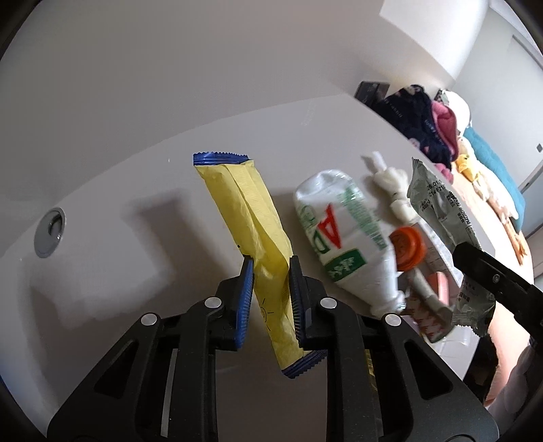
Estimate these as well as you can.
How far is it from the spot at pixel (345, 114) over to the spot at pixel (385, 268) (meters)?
0.306 metres
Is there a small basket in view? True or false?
False
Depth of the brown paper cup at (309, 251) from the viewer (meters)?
Brown paper cup not visible
